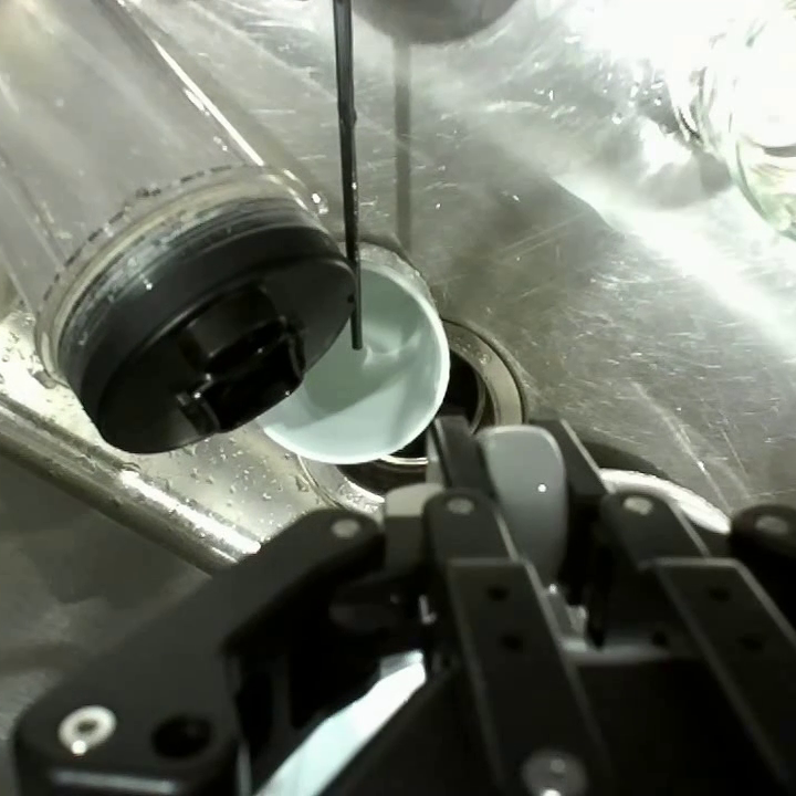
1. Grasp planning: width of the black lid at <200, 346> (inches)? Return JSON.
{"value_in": 3.5}
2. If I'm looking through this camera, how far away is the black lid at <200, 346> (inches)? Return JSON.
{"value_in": 8.8}
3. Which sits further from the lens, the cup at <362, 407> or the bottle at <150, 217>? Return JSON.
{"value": "cup"}
